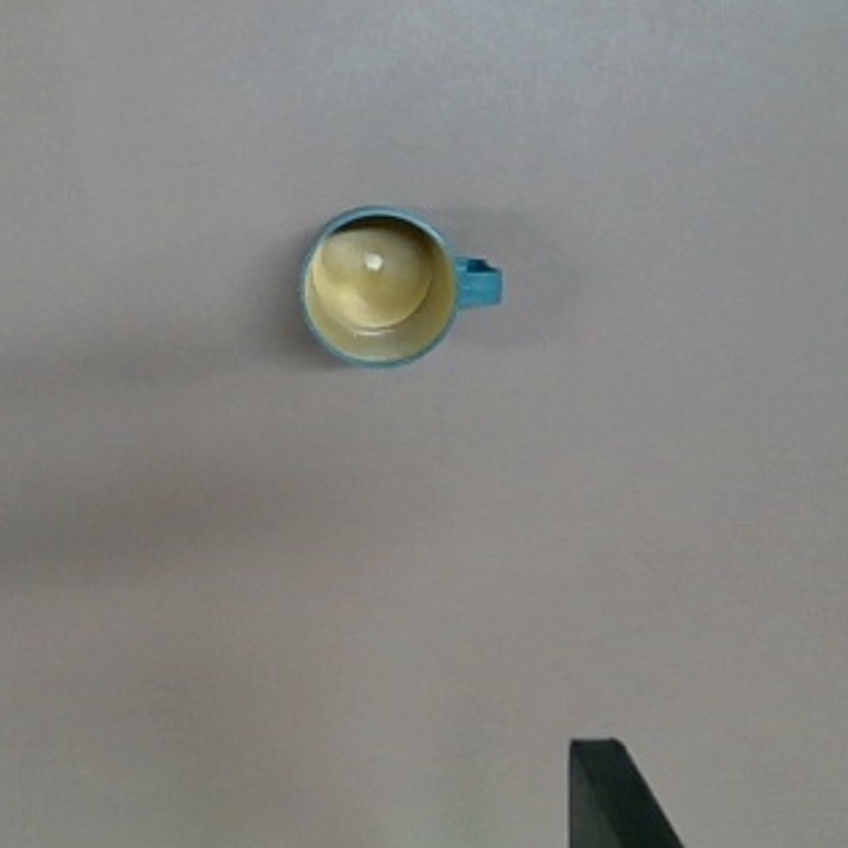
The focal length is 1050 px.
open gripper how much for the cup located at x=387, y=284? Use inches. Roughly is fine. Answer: It's about 4 in across.
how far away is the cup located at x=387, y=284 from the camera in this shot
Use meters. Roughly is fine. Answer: It's 0.63 m away.
